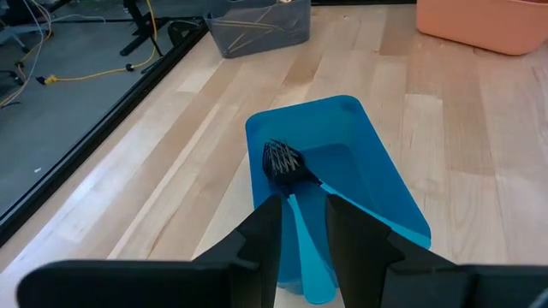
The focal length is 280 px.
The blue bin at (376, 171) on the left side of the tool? nope
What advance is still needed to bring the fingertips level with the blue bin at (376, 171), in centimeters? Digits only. 16
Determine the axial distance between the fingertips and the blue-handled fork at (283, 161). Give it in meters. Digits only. 0.20
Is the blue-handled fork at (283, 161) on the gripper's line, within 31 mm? nope
